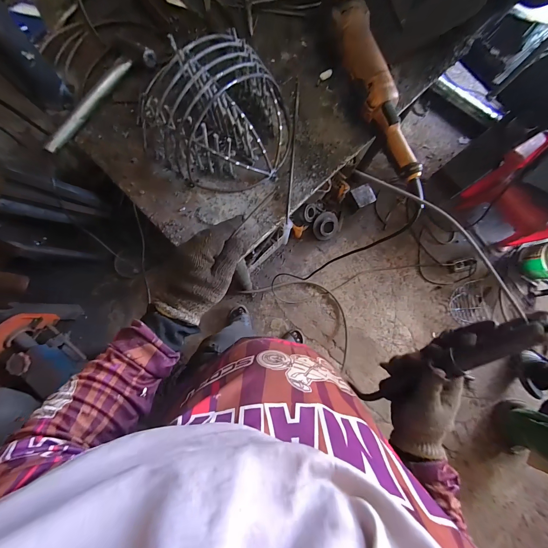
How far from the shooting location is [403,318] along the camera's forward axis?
4.427 ft

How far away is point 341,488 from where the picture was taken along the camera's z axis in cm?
17.8

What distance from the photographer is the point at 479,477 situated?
49.57 inches

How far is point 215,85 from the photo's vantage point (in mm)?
372

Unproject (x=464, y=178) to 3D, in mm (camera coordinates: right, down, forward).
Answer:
(960, -482, 1342)

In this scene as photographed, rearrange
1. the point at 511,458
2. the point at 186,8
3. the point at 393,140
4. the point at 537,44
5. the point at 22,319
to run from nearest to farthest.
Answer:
the point at 393,140, the point at 186,8, the point at 22,319, the point at 537,44, the point at 511,458

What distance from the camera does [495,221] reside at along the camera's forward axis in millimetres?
1299

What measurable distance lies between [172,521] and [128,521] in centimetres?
2.6

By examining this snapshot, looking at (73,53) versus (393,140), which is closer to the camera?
(393,140)

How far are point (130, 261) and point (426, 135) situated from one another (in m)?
1.730

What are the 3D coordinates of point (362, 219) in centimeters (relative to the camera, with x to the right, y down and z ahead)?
(46.4, -28.4, 139.3)

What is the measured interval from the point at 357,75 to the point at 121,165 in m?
0.426

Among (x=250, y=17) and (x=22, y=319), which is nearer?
(x=250, y=17)

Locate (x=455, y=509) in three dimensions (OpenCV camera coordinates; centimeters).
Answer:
(22.1, 28.7, 32.5)

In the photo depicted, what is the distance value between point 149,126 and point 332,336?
1153 millimetres

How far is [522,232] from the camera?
1264 millimetres

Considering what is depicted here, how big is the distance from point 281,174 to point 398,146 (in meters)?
0.195

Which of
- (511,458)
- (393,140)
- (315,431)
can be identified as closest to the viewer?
(315,431)

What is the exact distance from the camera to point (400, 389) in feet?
1.289

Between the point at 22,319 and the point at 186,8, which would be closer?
the point at 186,8

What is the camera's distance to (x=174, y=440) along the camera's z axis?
193 mm

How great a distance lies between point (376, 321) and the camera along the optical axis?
133.7cm

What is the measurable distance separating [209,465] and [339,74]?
597 millimetres
